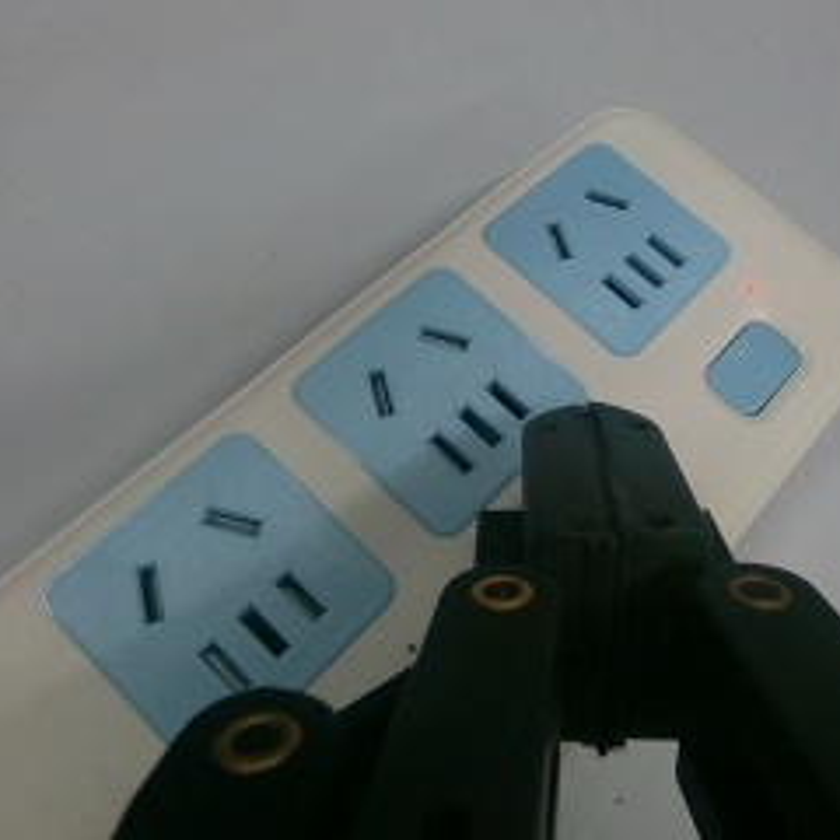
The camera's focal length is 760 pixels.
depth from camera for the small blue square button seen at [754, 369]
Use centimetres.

12.9 cm

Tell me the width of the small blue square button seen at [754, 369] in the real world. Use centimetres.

1.2 cm

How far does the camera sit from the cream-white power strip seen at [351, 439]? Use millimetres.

112 mm

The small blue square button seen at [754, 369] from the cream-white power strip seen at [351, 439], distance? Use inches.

2.7 in

